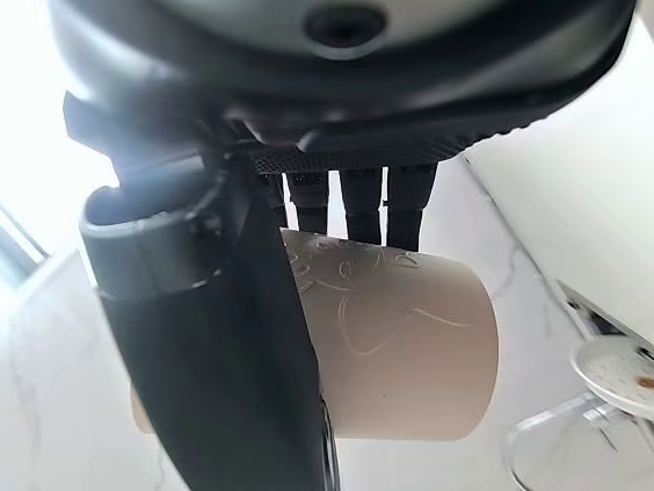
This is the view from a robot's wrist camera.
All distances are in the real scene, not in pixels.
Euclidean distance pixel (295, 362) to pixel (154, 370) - 2.7 centimeters
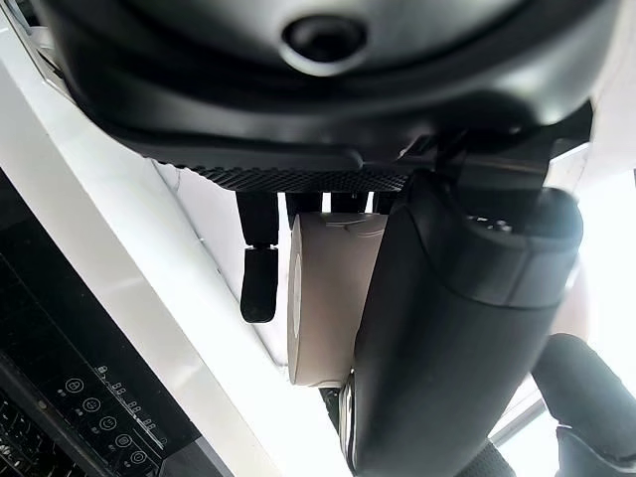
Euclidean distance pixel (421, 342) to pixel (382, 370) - 1.6 centimeters
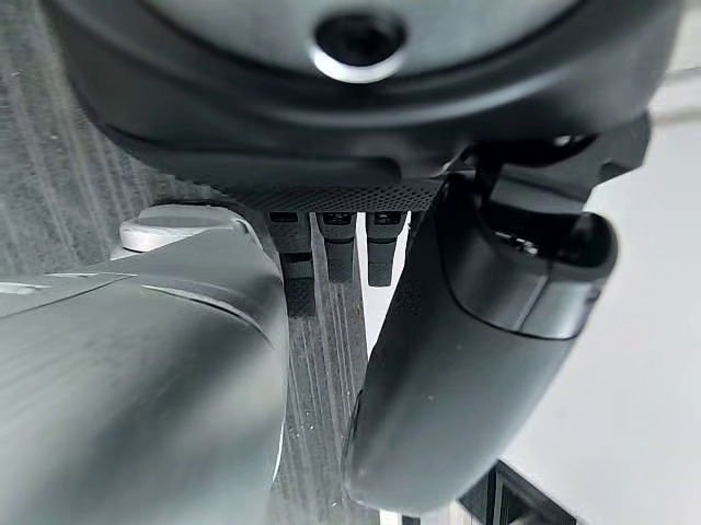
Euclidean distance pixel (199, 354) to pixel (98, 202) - 53.1 centimeters
